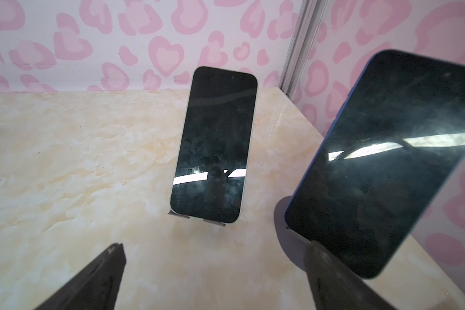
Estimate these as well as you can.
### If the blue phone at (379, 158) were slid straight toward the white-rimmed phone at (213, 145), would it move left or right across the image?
left

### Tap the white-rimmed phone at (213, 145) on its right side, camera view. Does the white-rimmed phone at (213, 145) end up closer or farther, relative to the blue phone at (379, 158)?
farther

